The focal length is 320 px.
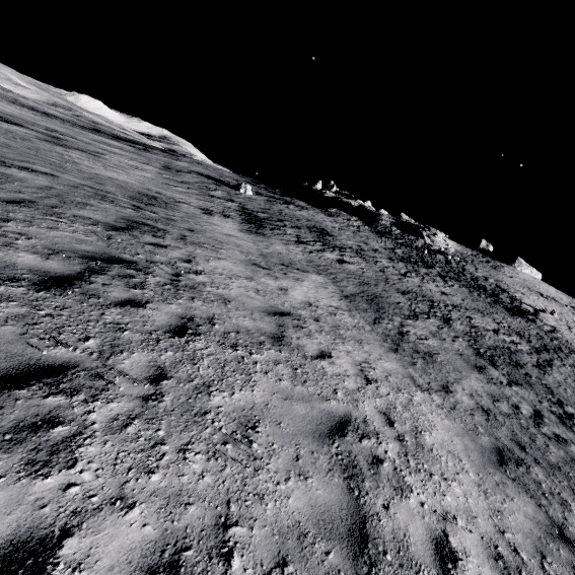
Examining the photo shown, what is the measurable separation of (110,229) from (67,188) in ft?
12.3

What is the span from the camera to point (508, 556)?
4.15 metres

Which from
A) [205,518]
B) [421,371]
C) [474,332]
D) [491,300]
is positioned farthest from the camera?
[491,300]

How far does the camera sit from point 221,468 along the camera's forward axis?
141 inches

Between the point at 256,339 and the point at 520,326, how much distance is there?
21773mm

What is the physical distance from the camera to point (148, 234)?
10122 millimetres

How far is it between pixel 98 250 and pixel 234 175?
170 feet

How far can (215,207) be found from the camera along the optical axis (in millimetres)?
21546

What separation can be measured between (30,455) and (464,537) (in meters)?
4.98

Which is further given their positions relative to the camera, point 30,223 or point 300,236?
point 300,236

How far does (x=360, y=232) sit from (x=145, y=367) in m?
35.9

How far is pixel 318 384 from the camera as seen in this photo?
237 inches

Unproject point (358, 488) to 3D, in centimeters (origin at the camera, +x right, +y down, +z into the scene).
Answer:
(91, 254, 409)

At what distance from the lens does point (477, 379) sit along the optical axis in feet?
34.8

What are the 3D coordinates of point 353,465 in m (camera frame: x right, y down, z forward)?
(0.91, 2.44, 4.42)

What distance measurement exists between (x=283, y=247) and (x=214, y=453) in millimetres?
14962

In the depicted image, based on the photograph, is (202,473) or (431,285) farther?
(431,285)

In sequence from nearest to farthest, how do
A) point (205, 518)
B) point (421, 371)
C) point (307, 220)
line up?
point (205, 518) < point (421, 371) < point (307, 220)

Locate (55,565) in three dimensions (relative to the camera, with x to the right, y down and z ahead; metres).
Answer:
(-1.61, 1.94, 2.34)

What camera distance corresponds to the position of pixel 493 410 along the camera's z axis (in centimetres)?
894

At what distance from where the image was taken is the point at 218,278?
927 cm

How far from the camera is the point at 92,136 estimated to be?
1288 inches

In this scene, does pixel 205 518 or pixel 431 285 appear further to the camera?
pixel 431 285
